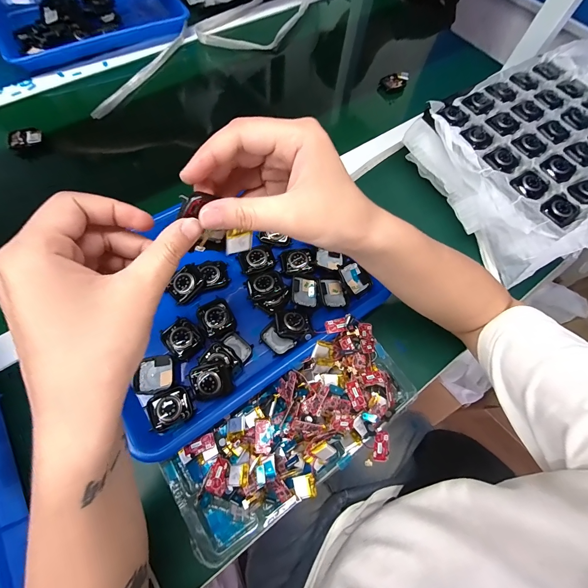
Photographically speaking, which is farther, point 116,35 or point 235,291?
point 116,35

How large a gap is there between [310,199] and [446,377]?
72.3cm

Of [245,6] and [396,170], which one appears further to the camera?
[245,6]

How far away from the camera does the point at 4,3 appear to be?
56.3 centimetres

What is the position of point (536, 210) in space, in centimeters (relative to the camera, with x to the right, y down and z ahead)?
(29.9, -10.4, 36.3)

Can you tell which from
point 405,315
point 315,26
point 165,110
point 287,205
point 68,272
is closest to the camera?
point 68,272

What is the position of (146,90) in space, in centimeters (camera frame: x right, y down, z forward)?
(-30.0, -41.3, 59.7)

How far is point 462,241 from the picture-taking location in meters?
0.426

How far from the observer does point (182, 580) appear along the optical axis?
267 mm

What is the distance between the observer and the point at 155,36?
0.562 metres

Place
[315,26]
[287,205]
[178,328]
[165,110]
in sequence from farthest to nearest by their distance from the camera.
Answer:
[315,26] → [165,110] → [178,328] → [287,205]

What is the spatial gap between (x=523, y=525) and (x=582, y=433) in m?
0.074

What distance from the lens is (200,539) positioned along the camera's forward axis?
0.266 metres

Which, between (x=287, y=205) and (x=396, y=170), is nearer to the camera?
(x=287, y=205)

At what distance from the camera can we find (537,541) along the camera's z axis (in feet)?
0.604

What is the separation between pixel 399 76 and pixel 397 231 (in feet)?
1.599

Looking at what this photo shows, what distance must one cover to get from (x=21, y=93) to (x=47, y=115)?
0.939ft

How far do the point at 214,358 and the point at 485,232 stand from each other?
0.378 metres

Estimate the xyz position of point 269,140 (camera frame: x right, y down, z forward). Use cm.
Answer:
(-1.4, -8.7, 16.6)

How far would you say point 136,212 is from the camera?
6.57 inches

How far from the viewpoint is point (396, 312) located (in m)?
0.359

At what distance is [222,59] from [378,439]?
739 mm

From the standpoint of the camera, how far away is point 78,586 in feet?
0.569
